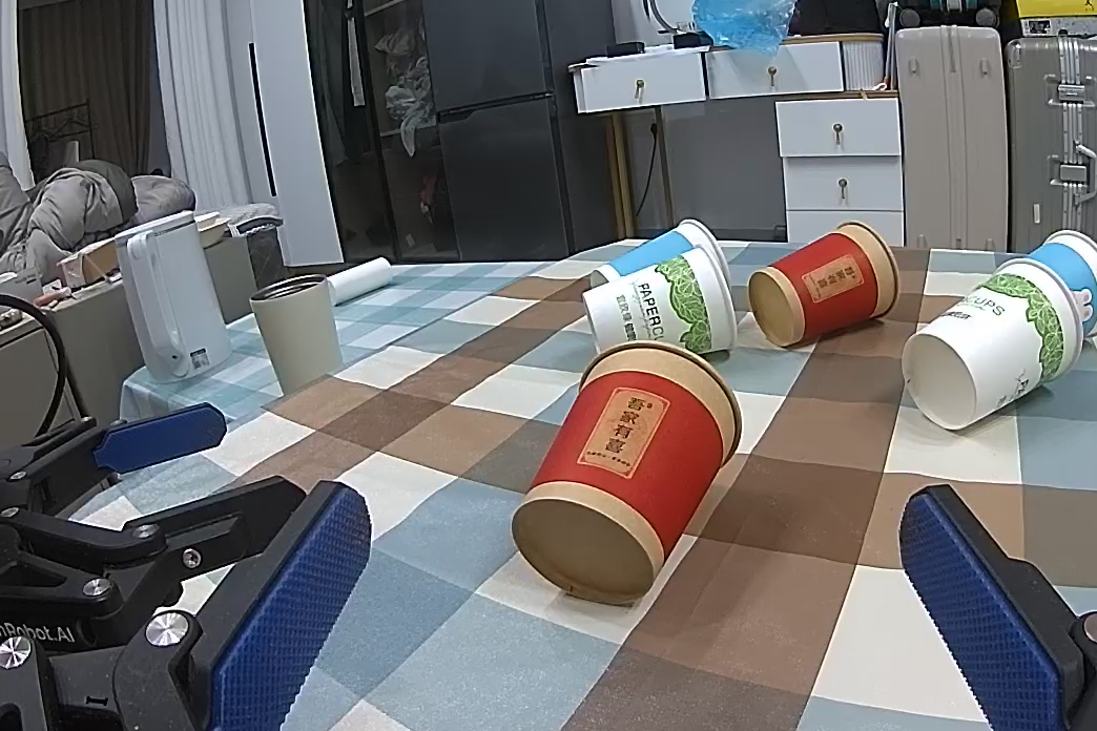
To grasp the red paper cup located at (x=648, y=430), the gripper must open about 5.7 cm.
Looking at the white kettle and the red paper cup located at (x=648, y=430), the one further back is the white kettle.
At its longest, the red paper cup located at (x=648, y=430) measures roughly 10.3 cm.
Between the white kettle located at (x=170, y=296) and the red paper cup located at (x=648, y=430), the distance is 86.2 cm.
